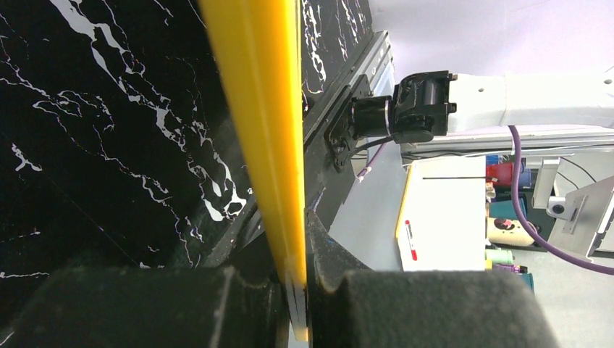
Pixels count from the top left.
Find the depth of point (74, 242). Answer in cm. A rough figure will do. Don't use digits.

seventeen centimetres

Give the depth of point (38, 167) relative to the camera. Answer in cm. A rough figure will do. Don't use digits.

fifteen centimetres

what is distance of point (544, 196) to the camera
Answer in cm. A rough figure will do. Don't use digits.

seventy-nine centimetres

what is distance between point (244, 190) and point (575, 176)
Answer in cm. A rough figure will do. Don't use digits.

eighty-two centimetres

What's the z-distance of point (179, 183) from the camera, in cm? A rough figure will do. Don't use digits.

twenty-three centimetres

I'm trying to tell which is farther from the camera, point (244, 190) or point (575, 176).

point (575, 176)

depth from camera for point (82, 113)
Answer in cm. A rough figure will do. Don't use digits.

seventeen centimetres

